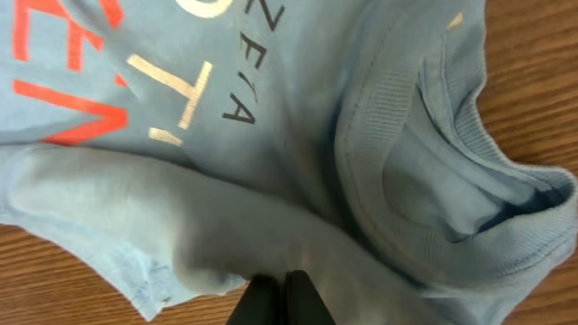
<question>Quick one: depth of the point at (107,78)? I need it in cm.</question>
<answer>16.5</answer>
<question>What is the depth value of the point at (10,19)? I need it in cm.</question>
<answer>16.0</answer>
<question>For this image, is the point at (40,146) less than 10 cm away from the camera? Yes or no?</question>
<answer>No</answer>
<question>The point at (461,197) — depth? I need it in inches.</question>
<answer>6.3</answer>
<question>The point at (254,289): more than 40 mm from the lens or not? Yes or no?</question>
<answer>Yes</answer>
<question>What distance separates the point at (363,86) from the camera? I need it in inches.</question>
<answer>5.9</answer>
